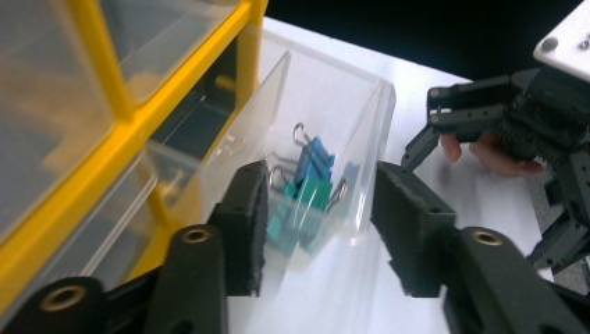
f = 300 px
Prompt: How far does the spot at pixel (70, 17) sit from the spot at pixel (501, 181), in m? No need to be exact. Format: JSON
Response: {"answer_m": 0.36}

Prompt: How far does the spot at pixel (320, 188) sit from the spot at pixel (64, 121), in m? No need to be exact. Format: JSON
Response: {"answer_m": 0.15}

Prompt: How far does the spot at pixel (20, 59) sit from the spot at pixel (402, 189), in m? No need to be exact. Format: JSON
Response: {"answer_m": 0.10}

